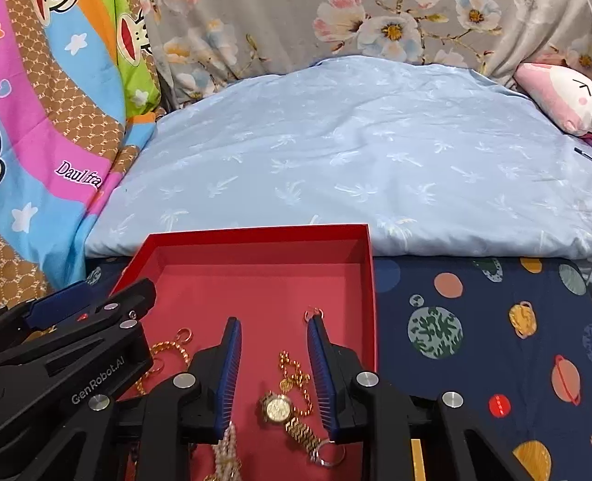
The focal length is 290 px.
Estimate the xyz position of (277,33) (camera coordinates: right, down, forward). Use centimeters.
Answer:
(-4.4, -69.0, 77.3)

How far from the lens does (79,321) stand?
8.7cm

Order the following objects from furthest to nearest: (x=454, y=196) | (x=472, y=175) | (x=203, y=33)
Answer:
(x=203, y=33) > (x=472, y=175) > (x=454, y=196)

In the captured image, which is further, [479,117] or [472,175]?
[479,117]

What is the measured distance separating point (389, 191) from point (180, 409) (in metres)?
0.307

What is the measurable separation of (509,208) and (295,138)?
349 mm

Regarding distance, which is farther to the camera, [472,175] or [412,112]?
[412,112]

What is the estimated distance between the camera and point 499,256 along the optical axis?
0.836 feet

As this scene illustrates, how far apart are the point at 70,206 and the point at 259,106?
1.666 ft

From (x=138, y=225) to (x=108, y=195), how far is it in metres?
0.151

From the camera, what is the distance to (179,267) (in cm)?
31.5

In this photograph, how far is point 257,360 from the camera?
219mm

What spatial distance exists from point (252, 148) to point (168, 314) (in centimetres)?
31.0

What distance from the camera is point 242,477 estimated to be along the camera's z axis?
0.471 ft

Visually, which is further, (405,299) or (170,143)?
(170,143)

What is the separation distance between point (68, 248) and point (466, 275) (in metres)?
0.512

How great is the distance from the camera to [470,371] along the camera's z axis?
7.08 inches

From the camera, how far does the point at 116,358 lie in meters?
0.078

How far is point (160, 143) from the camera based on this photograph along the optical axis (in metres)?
0.590

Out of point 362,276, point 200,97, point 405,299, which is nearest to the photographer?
point 405,299

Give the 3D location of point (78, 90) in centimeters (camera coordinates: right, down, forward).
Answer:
(-48.4, -35.6, 44.6)

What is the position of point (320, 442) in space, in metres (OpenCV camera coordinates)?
(0.019, 0.136, 0.158)

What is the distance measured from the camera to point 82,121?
44.9 cm
